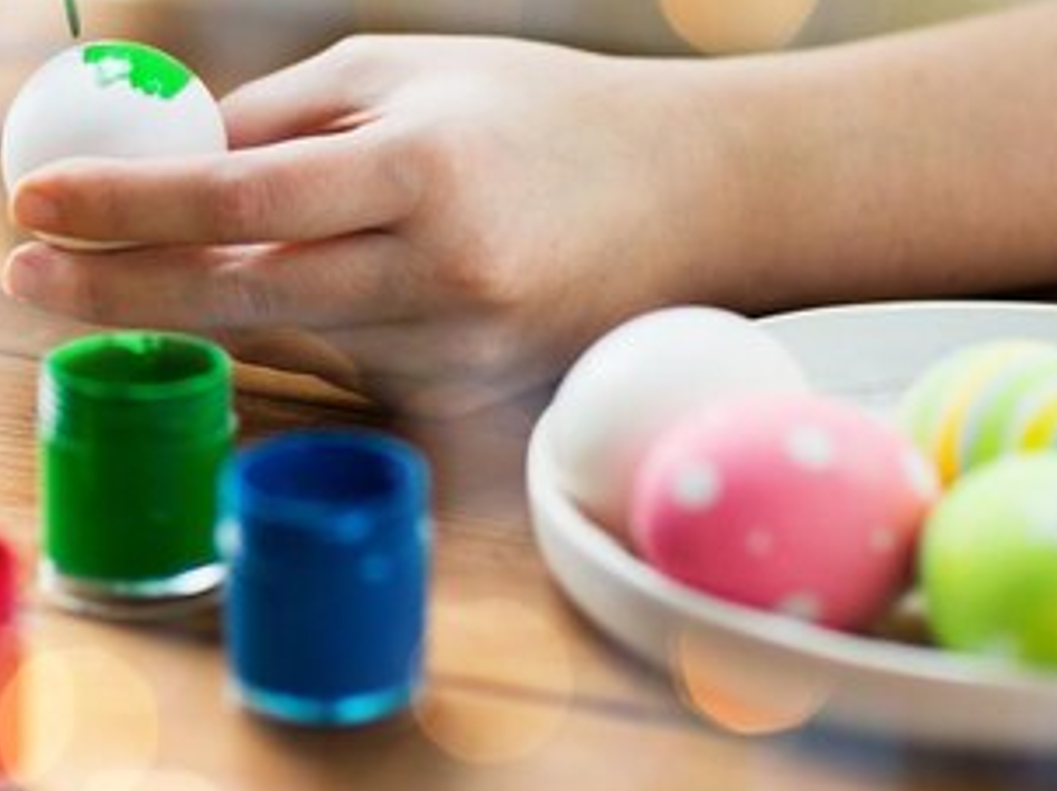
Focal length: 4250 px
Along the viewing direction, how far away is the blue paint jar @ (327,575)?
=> approximately 75.4 centimetres
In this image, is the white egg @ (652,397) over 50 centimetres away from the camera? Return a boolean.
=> true
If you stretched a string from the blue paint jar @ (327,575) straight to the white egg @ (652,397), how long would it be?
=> approximately 7.9 centimetres
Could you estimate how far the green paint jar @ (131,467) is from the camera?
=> approximately 79.8 centimetres
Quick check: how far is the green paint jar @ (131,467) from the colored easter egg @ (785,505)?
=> approximately 12.3 centimetres
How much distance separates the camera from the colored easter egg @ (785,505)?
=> approximately 75.6 centimetres
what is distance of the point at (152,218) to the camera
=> approximately 86.2 centimetres
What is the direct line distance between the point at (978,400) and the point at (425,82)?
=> approximately 15.9 centimetres
